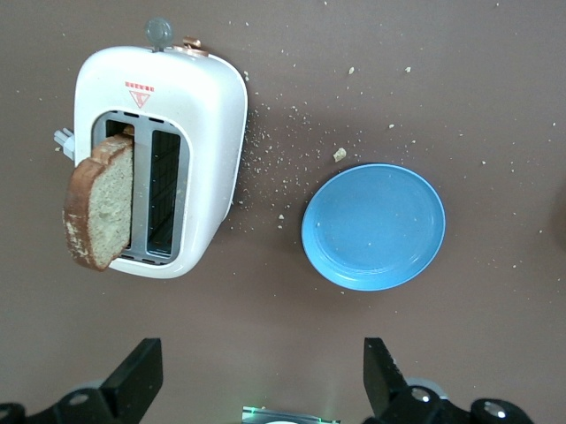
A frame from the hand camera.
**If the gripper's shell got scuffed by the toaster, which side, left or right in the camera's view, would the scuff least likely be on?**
Right

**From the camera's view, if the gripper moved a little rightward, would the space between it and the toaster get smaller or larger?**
Larger

